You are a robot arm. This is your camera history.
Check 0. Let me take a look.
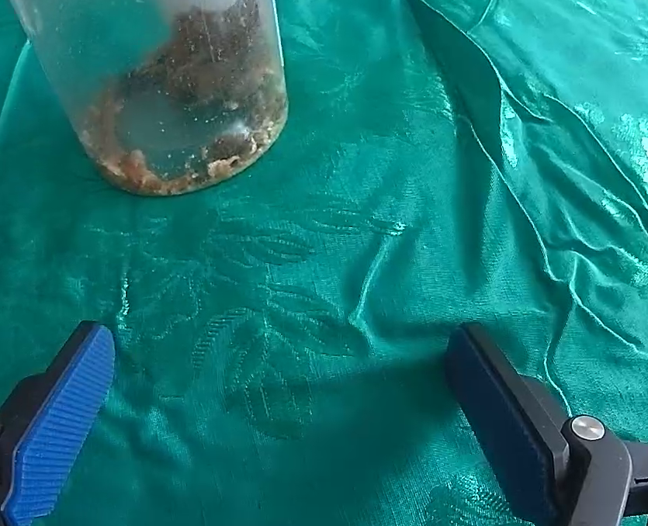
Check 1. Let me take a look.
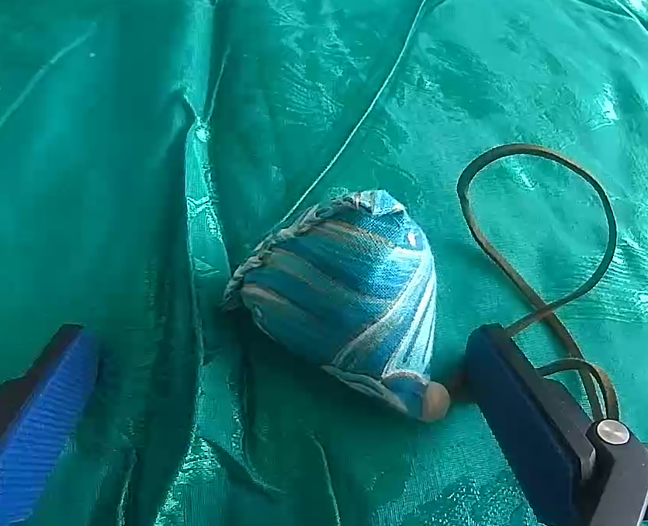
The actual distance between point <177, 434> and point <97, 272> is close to 51 millimeters.
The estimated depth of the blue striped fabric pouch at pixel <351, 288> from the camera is 92 millimeters.
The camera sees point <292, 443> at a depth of 105 millimeters.
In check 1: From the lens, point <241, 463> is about 101 millimeters away.
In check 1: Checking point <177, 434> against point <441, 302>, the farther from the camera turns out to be point <441, 302>.
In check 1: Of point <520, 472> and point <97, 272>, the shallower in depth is point <520, 472>.
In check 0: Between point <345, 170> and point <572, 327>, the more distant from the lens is point <345, 170>.
